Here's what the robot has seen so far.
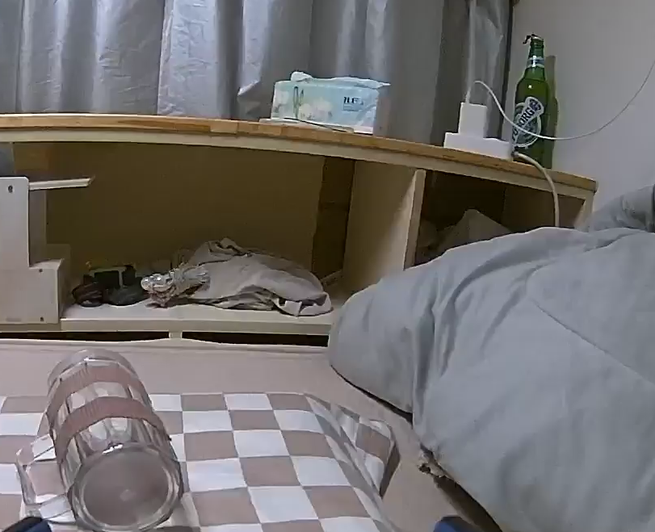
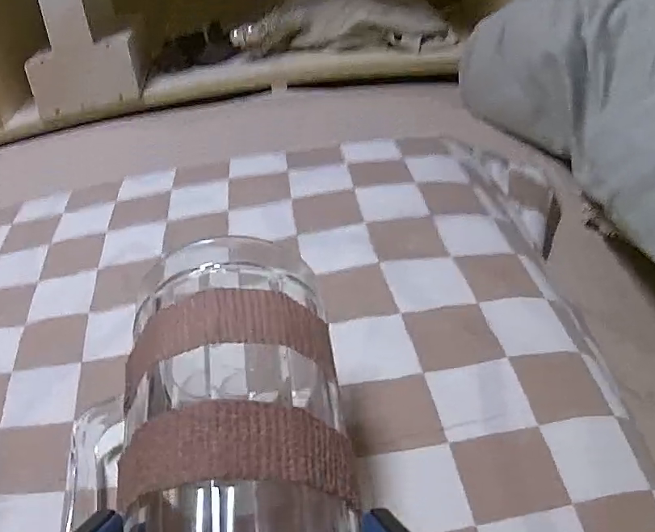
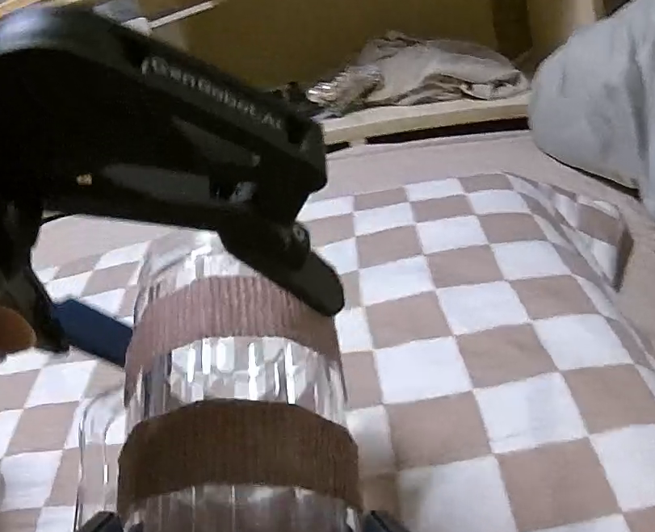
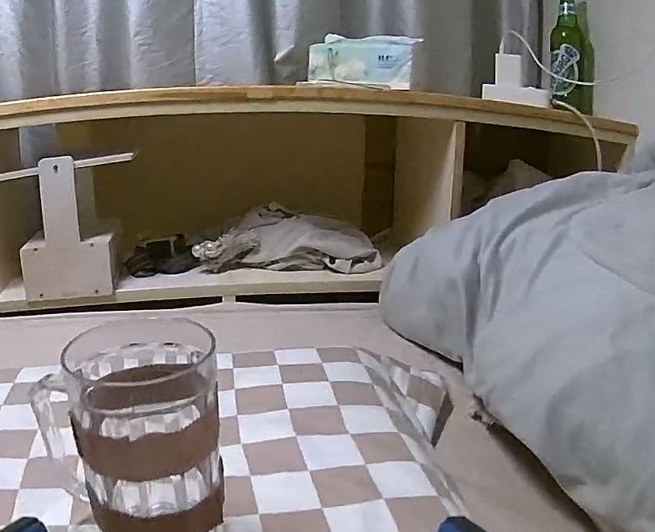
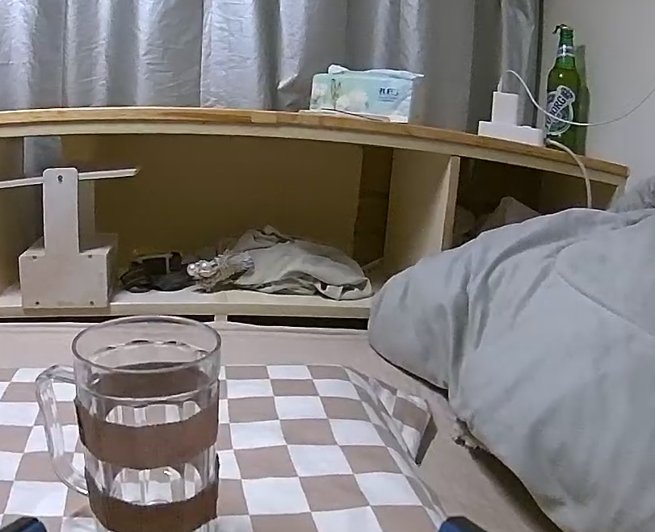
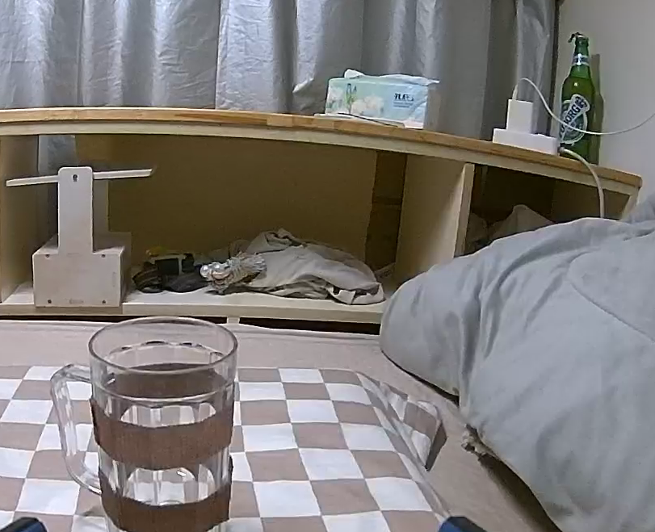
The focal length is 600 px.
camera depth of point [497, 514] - 52.0 cm
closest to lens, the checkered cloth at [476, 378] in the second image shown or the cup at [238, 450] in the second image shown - the cup
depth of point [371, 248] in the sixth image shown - 115.6 cm
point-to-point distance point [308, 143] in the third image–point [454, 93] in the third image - 67.1 cm
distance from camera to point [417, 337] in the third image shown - 28.6 cm
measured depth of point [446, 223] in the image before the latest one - 91.7 cm
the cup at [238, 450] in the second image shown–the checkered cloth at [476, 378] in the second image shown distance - 15.5 cm
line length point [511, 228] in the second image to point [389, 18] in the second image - 49.3 cm
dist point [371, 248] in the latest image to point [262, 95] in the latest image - 35.3 cm
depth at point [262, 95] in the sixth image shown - 108.7 cm
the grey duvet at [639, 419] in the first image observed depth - 40.3 cm
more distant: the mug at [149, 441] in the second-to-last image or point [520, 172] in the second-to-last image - point [520, 172] in the second-to-last image
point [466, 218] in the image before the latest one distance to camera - 107.2 cm
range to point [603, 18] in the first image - 94.0 cm
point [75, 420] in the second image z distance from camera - 24.4 cm
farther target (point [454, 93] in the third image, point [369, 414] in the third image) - point [454, 93] in the third image
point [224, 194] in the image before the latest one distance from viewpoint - 106.4 cm
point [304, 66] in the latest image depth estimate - 111.1 cm
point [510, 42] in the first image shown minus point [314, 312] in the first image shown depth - 29.5 cm
